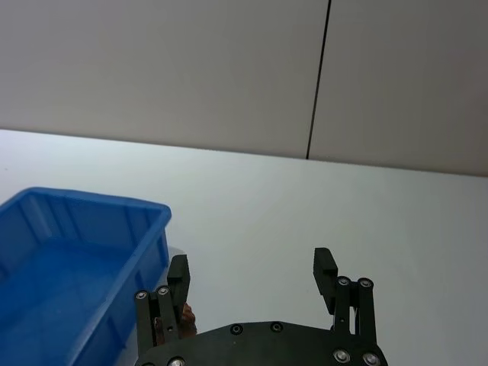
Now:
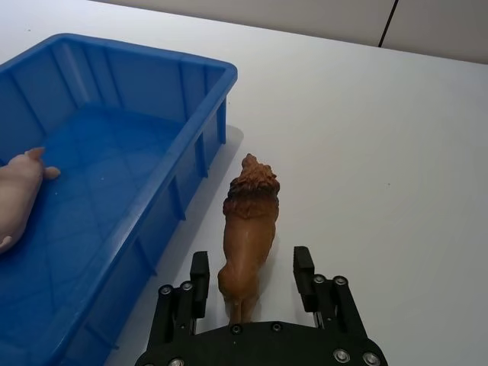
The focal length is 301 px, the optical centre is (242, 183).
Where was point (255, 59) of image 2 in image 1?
[200, 181]
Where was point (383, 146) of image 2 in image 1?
[305, 254]
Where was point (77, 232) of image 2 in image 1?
out of view
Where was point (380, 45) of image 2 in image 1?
[307, 157]
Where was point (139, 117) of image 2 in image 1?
[95, 248]
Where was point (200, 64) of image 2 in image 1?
[141, 207]
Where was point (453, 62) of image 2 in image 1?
[364, 169]
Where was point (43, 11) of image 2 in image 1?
[21, 150]
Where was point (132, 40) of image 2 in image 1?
[96, 171]
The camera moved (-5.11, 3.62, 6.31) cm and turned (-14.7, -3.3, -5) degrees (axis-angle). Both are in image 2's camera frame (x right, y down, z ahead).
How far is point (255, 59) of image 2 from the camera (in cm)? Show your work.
Same point in image 1: (200, 181)
Lens distortion: small
Without the rotation = (200, 181) rotated by (14.7, 3.3, 5) degrees = (220, 99)
Disparity in y = 99 - 59 = 40 px
Pixels from centre = 99 - 183 = -84 px
Depth = (focal length * move down - pixels from centre * move ahead) / disparity = (301 * 3.62 - (-84) * 6.31) / 40 = (1089.62 - (-530.04)) / 40 = 1619.66 / 40 = 40.5 cm
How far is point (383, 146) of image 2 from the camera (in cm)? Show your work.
Same point in image 1: (305, 254)
Lens distortion: small
Without the rotation = (305, 254) rotated by (14.7, 3.3, 5) degrees = (318, 182)
Disparity in x = 318 - 383 = -65 px
Pixels from centre = 318 - 242 = 76 px
Depth = (focal length * move right - pixels from centre * move ahead) / disparity = (301 * (-5.11) - 76 * 6.31) / (-65) = (-1538.11 - 479.56) / (-65) = -2017.67 / (-65) = 31.0 cm
